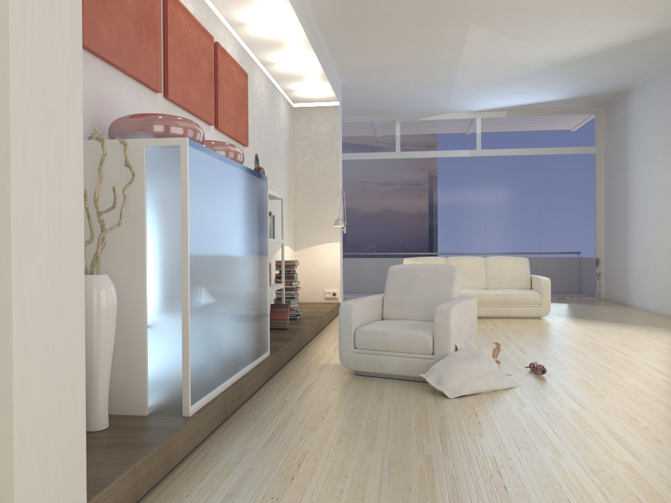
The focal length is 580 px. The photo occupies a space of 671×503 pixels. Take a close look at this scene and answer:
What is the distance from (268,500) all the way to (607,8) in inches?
248

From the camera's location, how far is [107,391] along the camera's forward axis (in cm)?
273

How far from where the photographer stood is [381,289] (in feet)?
41.1

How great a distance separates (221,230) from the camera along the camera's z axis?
341cm

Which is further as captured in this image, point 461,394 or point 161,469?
point 461,394

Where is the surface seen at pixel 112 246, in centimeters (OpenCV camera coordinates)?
(-113, -2, 294)

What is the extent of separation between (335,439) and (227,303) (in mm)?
1047

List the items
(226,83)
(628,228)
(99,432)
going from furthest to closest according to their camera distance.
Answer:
1. (628,228)
2. (226,83)
3. (99,432)

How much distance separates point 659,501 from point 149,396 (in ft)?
7.60

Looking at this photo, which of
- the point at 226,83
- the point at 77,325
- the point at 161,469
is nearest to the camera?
the point at 77,325

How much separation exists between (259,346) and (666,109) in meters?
7.06

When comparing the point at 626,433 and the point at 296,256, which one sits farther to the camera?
the point at 296,256

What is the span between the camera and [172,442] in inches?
103

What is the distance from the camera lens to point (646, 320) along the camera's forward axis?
7783 millimetres

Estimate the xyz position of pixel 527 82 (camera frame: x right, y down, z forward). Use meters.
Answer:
(3.02, -2.66, 9.15)

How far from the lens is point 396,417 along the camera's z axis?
3427 mm

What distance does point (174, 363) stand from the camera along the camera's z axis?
2.91 meters

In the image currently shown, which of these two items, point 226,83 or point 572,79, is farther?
point 572,79

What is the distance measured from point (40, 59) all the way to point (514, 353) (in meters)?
4.75

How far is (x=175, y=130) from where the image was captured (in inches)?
124

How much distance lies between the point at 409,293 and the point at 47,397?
355 cm

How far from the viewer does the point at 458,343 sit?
14.2ft

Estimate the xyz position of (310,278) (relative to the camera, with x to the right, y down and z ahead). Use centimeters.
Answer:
(-38, 41, 896)
